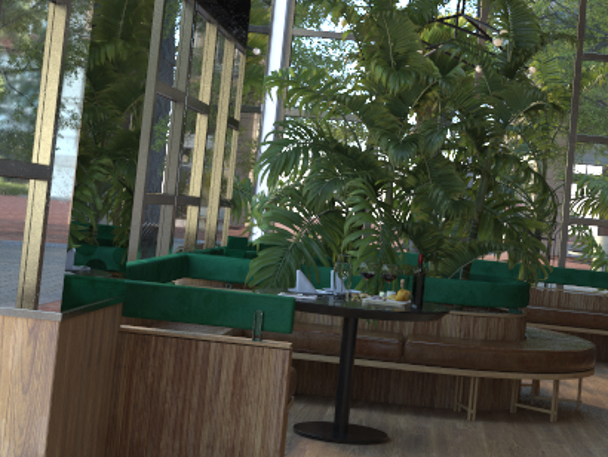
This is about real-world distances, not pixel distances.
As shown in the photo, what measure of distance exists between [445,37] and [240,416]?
777 cm

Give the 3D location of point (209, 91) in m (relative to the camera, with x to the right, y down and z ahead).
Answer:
(-0.65, -0.94, 9.01)

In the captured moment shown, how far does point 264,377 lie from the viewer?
5.99 metres

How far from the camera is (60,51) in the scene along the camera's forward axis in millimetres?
5032

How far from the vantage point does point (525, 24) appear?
952 cm

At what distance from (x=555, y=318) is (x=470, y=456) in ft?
17.6

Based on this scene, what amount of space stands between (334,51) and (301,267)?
4795 millimetres

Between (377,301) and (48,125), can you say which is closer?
(48,125)

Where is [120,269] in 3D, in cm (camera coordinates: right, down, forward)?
(-82, 18, 596)

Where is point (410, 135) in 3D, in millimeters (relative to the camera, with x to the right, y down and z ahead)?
(723, -634, 8948)

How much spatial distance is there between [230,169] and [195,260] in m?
0.66

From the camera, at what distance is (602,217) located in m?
13.0

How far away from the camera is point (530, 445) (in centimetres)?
770

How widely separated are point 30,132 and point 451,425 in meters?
4.00

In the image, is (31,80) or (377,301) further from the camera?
(377,301)

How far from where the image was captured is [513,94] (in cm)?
923

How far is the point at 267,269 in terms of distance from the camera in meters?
8.72

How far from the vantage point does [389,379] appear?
8818mm

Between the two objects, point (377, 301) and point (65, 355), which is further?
point (377, 301)

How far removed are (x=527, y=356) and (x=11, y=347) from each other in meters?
4.20

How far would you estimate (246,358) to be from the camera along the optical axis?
5.99 metres
